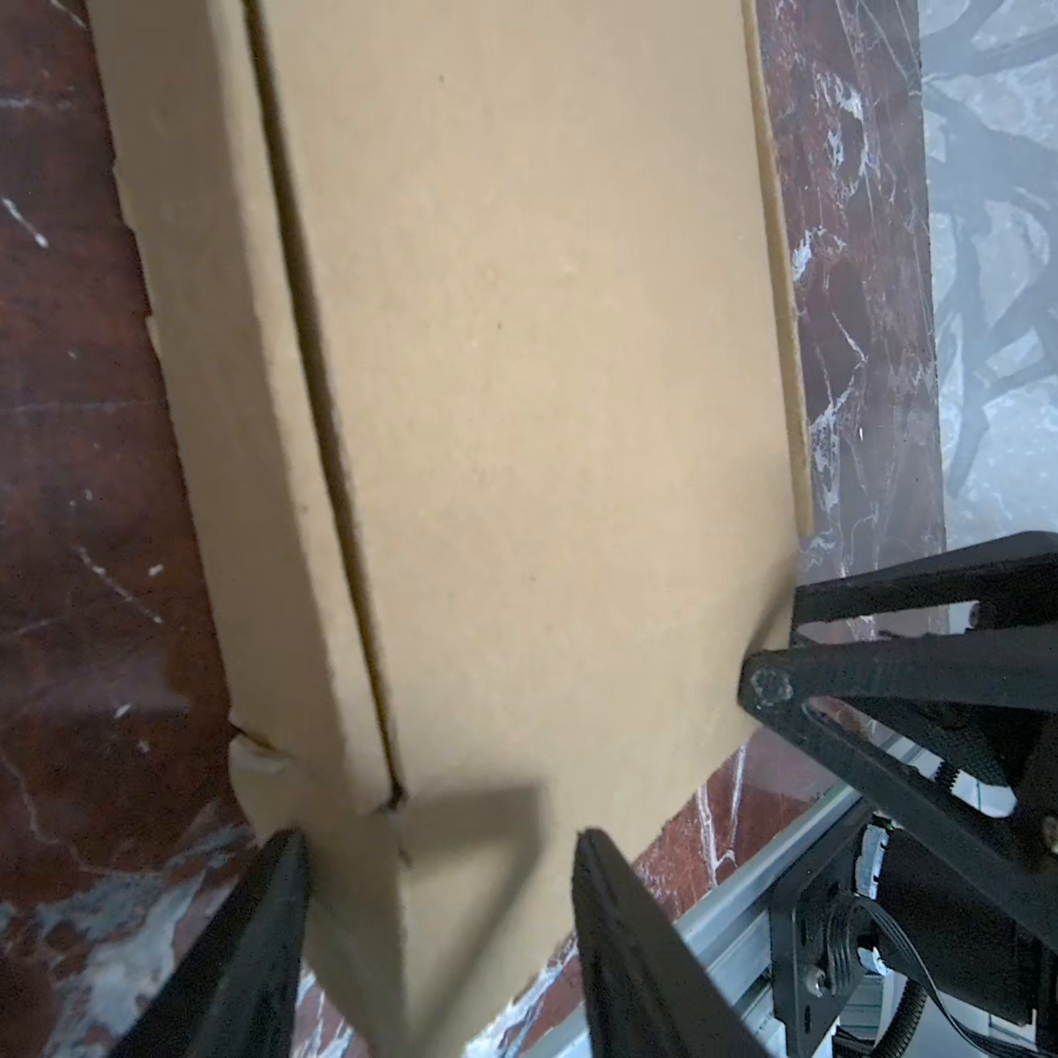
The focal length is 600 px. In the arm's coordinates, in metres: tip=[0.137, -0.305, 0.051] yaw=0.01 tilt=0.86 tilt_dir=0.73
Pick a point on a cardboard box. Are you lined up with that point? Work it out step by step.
Cardboard box: at (453, 218)
Where the gripper would land if lowered vertically: (441, 861)
Offset right in the picture ~ -0.007 m, after correcting for the viewing angle (in raw pixels, the point is right of the landing spot)
Offset up in the picture ~ 0.091 m
Picture right, in the arm's axes = (cos(yaw), sin(yaw)) = (cos(0.01), sin(0.01)) = (1.000, 0.010)
Picture up, in the arm's axes = (-sin(yaw), cos(yaw)) = (-0.010, 1.000)
Move = offset right * picture right + offset up * picture up = -0.007 * (1.000, 0.010) + 0.091 * (-0.010, 1.000) = (-0.008, 0.091) m
Goal = tip + move = (0.137, -0.305) + (-0.008, 0.091) = (0.129, -0.214) m
Length of the move = sqrt((-0.008)**2 + 0.091**2) = 0.091 m
Lined up (within 0.02 m)? 0.091 >= 0.02, so no
